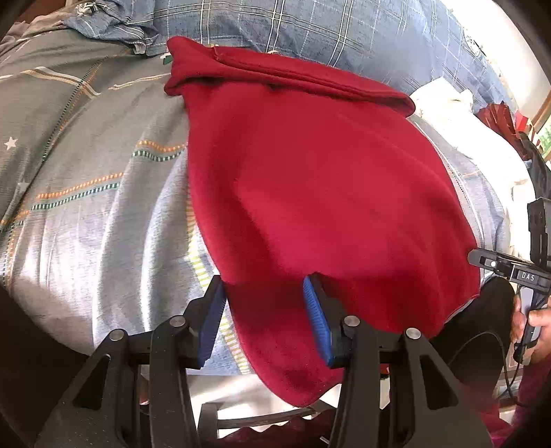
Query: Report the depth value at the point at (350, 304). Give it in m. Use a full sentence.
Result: In this image, the depth of the point at (350, 304) is roughly 0.121 metres.
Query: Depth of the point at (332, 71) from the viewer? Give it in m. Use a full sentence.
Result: Relative to the camera, the point at (332, 71) sits at a depth of 0.270 metres.
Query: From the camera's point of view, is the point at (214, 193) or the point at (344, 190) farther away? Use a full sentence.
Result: Out of the point at (344, 190) and the point at (214, 193), the one further from the camera is the point at (344, 190).
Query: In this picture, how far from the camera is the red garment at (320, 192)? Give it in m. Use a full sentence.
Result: The depth of the red garment at (320, 192) is 0.148 metres.
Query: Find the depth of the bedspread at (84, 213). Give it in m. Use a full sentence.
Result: The bedspread at (84, 213) appears at a camera distance of 0.113 metres.
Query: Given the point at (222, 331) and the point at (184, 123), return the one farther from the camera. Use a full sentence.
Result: When the point at (222, 331) and the point at (184, 123) are compared by camera distance, the farther is the point at (184, 123).
